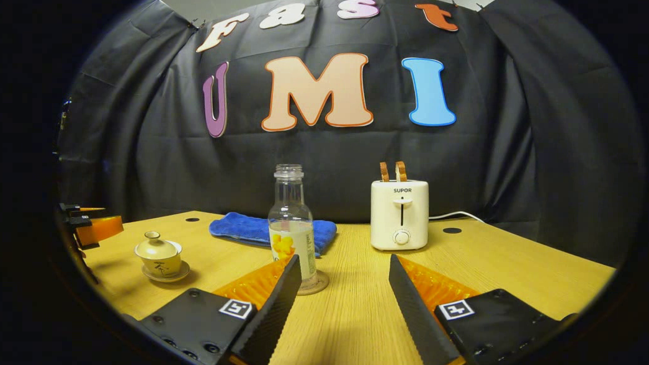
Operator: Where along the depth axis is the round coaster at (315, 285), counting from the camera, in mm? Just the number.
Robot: 254
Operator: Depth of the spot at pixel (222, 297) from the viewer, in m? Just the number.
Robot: 0.074
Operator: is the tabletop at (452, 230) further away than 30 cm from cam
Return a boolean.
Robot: true
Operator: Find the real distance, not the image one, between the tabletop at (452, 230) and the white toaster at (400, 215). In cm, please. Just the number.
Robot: 22.7
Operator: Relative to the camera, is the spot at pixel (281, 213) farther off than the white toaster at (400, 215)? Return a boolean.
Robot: false
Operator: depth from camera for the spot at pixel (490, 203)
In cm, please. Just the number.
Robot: 48.3
